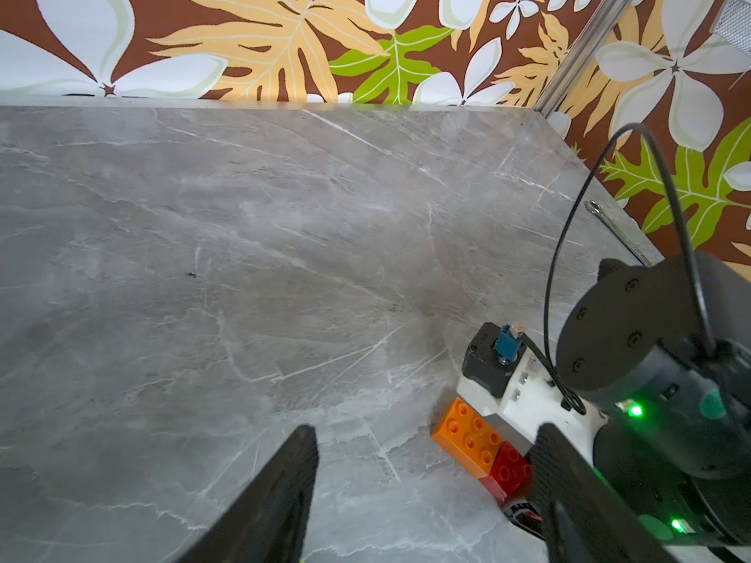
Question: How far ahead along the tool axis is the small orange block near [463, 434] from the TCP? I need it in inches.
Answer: 4.8

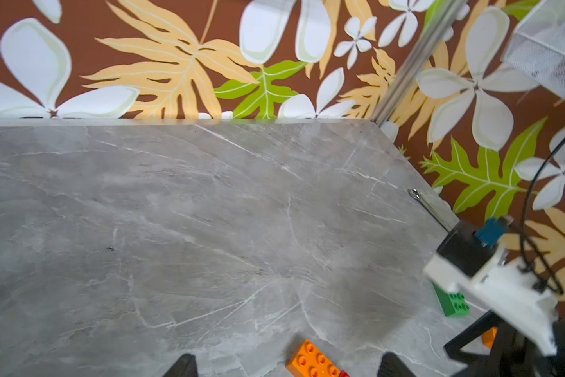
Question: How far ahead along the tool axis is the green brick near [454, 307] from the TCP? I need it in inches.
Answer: 9.5

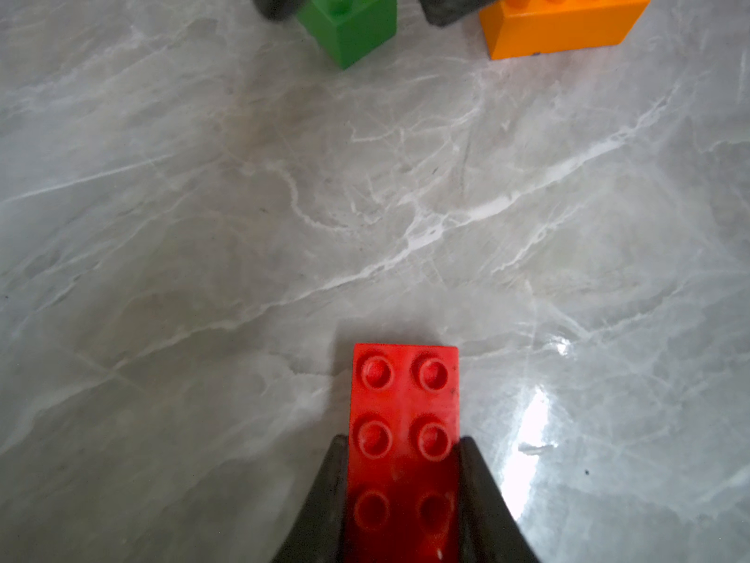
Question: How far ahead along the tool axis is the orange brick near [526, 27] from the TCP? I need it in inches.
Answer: 4.0

